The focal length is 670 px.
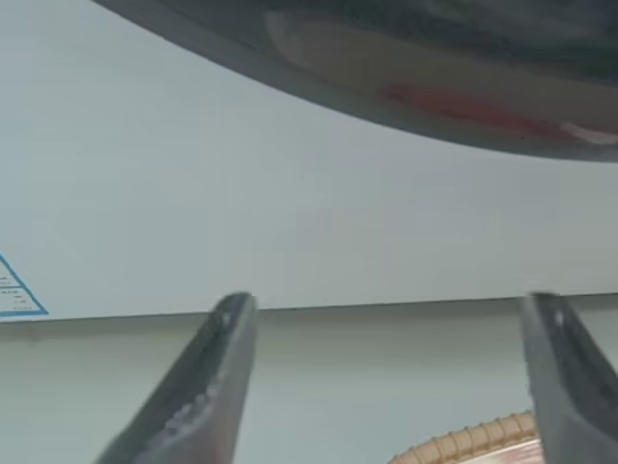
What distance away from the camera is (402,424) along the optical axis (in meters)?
0.399

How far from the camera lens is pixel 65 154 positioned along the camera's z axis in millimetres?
258

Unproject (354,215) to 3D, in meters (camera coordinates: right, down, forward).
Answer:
(0.021, -0.007, 0.304)

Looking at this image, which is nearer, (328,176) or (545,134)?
(545,134)

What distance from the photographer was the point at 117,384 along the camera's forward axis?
40.2 cm

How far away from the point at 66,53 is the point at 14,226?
0.114 m

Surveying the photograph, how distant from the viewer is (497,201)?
0.296m

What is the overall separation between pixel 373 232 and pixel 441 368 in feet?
0.478

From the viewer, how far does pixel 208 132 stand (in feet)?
0.815

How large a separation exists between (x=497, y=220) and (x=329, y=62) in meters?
0.172

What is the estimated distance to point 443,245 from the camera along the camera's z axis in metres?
0.332

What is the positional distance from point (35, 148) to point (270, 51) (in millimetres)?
127

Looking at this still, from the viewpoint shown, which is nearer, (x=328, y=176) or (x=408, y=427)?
(x=328, y=176)

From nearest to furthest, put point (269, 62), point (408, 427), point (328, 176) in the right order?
point (269, 62) < point (328, 176) < point (408, 427)

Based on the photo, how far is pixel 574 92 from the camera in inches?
6.97

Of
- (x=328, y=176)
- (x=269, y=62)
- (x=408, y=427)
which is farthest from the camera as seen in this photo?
(x=408, y=427)

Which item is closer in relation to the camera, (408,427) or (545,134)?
(545,134)

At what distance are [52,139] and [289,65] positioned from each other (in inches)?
4.67

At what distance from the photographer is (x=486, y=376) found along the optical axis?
1.385ft

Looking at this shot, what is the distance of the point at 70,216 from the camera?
296 mm

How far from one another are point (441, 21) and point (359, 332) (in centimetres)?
29.3

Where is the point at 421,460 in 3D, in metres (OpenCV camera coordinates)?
(0.044, 0.090, 0.255)

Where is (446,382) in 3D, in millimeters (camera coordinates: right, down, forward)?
(88, 96, 417)
